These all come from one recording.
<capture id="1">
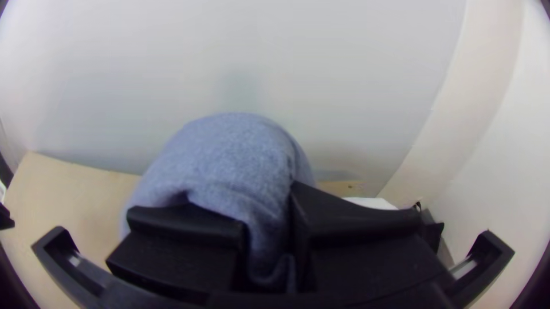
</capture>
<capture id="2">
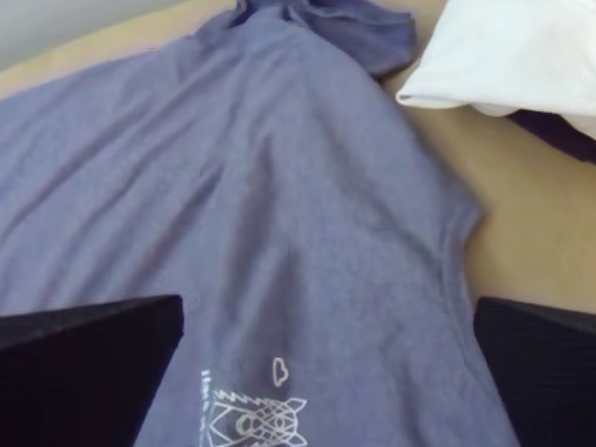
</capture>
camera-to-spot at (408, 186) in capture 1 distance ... 77 cm.
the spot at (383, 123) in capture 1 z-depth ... 47 cm.
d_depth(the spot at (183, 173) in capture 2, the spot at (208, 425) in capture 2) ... 8 cm.
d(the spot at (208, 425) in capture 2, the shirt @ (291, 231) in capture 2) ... 13 cm.
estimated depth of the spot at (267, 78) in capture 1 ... 35 cm.
